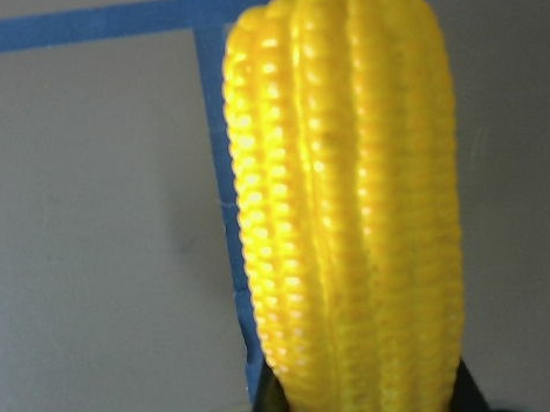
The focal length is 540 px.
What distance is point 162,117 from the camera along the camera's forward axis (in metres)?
0.152

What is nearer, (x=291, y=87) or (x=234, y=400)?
(x=291, y=87)

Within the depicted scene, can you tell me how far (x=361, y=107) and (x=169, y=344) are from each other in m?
0.095

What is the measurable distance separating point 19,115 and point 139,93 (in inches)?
1.33

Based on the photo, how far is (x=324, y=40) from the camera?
0.100 meters

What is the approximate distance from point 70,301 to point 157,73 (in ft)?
0.236

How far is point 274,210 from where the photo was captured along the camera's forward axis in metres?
0.112

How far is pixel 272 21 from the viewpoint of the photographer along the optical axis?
0.104m

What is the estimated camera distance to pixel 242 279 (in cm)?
15.9

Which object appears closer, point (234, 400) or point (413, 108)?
point (413, 108)

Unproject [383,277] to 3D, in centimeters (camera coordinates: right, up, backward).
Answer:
(2.2, -1.5, -11.0)

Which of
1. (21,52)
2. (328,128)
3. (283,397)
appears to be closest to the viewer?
(328,128)

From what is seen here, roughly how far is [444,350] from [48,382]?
0.119m

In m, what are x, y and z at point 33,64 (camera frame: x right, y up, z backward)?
(-0.065, 0.038, -0.151)

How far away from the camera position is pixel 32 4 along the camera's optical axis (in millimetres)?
147

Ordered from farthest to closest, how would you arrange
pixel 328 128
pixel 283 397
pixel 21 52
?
pixel 21 52
pixel 283 397
pixel 328 128

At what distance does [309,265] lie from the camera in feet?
0.368

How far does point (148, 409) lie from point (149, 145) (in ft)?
0.256

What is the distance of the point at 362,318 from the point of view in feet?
0.370

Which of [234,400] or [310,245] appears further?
[234,400]

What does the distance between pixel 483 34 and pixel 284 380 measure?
0.107 meters

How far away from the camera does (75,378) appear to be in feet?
0.562

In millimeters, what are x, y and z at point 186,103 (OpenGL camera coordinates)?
(-24, 28, -150)
